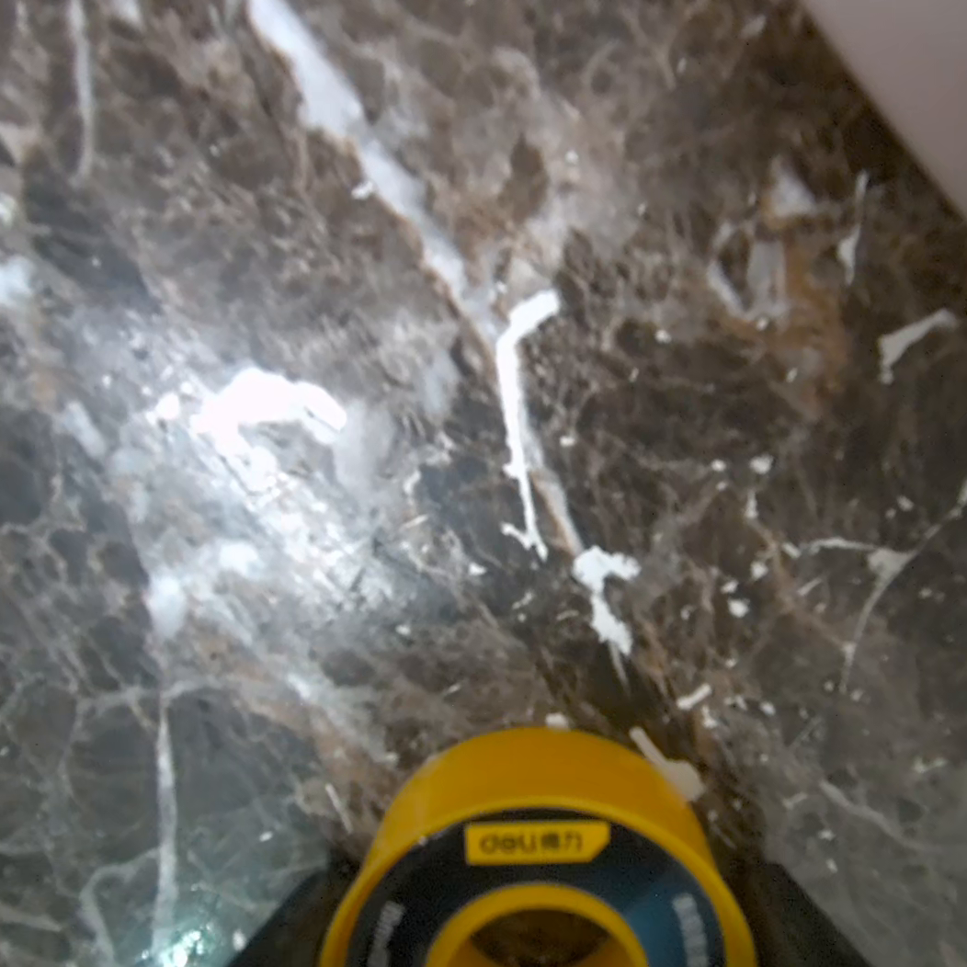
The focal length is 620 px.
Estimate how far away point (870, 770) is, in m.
0.093
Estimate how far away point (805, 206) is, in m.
0.077
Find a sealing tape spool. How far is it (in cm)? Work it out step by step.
Pixel: (537, 821)
Edges: (335, 915), (742, 915)
Size in the image = 742 - 335 = 407 px
Physical size ≈ 5.0 cm
Distance = focal length · physical size / size in the image = 620 · 5.0 / 407 = 7.6 cm
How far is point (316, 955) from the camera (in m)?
0.079
